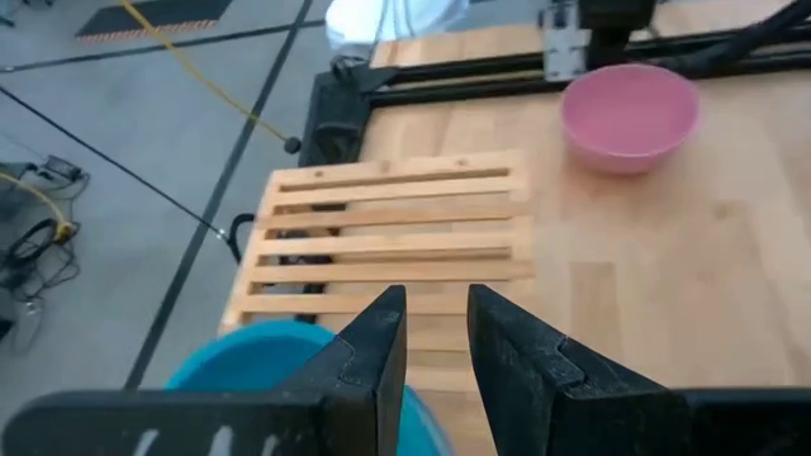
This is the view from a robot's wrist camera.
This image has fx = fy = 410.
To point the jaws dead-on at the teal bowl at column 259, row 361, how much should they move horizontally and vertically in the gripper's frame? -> left by 9.0 cm / down by 8.3 cm
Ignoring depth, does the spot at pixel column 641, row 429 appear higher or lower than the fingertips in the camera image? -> lower
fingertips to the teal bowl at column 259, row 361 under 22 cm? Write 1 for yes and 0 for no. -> 1
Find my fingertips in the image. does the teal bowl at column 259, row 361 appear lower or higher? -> lower
